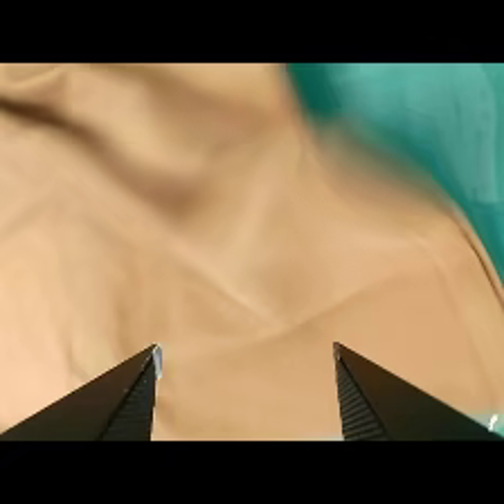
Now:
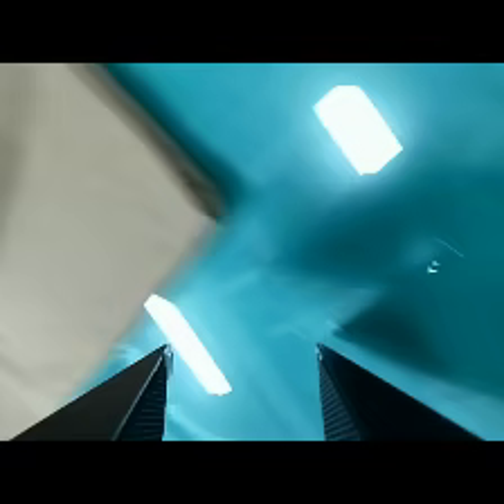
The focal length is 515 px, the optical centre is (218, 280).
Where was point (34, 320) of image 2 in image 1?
[272, 384]
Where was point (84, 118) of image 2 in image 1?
[465, 295]
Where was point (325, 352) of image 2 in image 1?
on the gripper
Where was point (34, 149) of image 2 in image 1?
[396, 290]
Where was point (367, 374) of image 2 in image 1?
on the gripper
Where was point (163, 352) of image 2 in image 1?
on the gripper
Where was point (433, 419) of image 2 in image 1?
on the gripper
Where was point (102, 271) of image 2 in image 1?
hidden
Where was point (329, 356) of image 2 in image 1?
on the gripper
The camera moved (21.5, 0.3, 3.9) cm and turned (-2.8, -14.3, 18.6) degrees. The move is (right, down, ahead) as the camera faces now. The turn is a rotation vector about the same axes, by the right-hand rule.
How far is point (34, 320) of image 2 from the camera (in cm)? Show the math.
Same point in image 1: (272, 384)
Lens distortion: small
Without the rotation = (272, 384) rotated by (2.8, 14.3, -18.6) degrees = (434, 319)
Shift in x = 434 - 34 = 400 px
Pixels from centre = 434 - 218 = 216 px
Depth = (focal length × move right - pixels from centre × move ahead) / shift = (515 × 21.5 - 216 × 3.9) / 400 = (11072.5 - 842.4) / 400 = 10230.1 / 400 = 25.6 cm
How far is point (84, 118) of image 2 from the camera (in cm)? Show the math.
Same point in image 1: (465, 295)
Lens distortion: small
Without the rotation = (465, 295) rotated by (2.8, 14.3, -18.6) degrees = (633, 154)
Shift in x = 633 - 84 = 549 px
Pixels from centre = 633 - 218 = 415 px
Depth = (focal length × move right - pixels from centre × move ahead) / shift = (515 × 21.5 - 415 × 3.9) / 549 = (11072.5 - 1618.5) / 549 = 9454 / 549 = 17.2 cm
